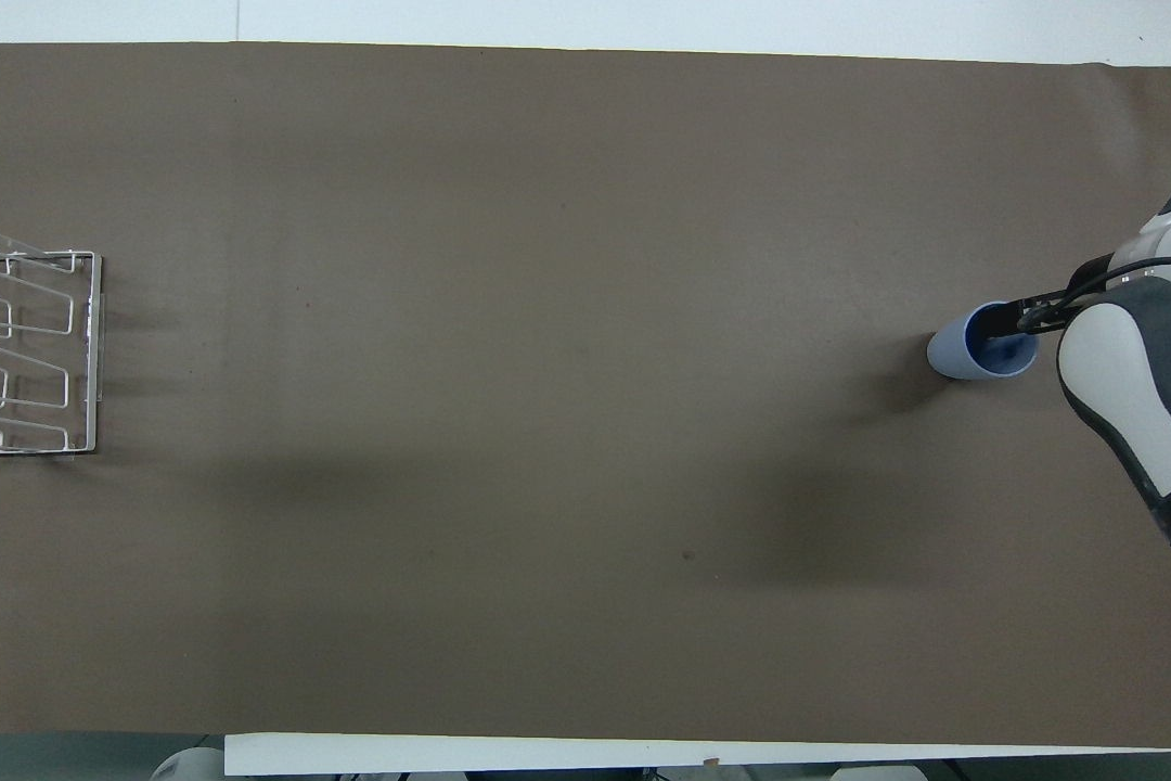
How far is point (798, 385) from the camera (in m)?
0.853
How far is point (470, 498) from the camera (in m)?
0.844
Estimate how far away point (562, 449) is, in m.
0.844
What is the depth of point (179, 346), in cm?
84.9
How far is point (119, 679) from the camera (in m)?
0.816
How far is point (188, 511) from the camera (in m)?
0.834
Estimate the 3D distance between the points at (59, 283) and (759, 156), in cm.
83.3
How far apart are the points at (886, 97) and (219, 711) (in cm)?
104.1
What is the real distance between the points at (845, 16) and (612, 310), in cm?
46.1
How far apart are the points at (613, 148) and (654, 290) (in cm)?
17.9
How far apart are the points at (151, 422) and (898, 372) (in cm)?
86.0
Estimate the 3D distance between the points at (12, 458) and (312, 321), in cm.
37.4
